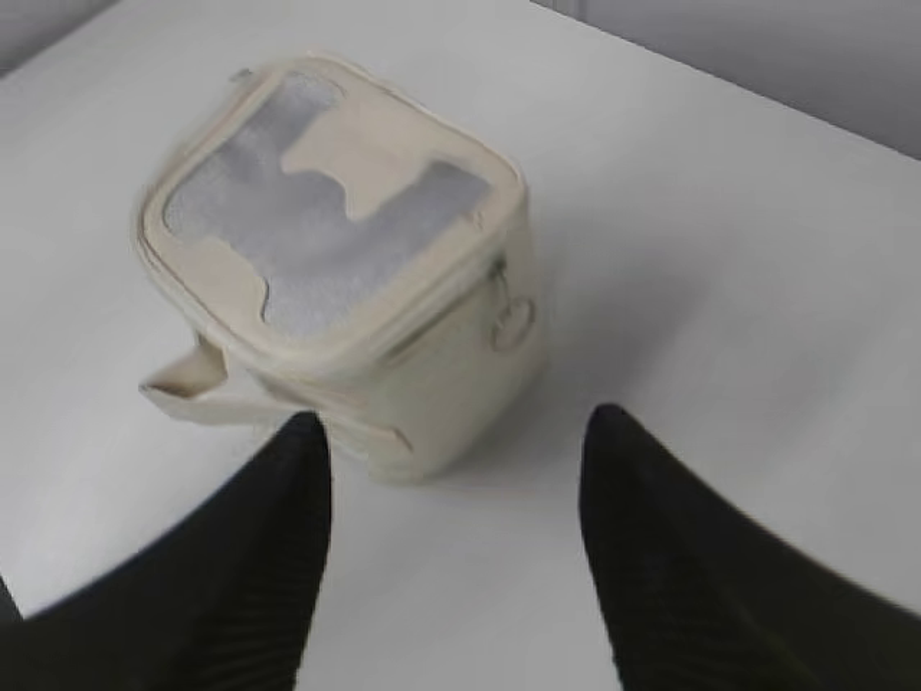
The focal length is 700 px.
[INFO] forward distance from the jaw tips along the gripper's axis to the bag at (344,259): 7 inches
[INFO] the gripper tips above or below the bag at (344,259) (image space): below
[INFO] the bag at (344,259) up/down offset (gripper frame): 1 inch down
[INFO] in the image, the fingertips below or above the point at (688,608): above
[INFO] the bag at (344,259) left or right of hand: left
